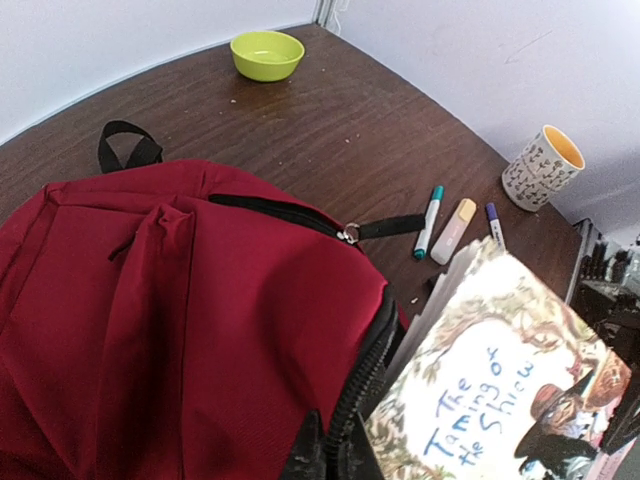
How far into the scene is point x=519, y=268, counting from the camera, in cm? Answer in a sentence. Answer: Point x=519, y=268 sits 13.8cm from the camera.
Can you tell how far point x=180, y=67 is from the camera, in cm? Answer in a sentence. Answer: Point x=180, y=67 lies at roughly 45.0cm from the camera.
Less than 59cm between the lens and point x=55, y=219? Yes or no? Answer: yes
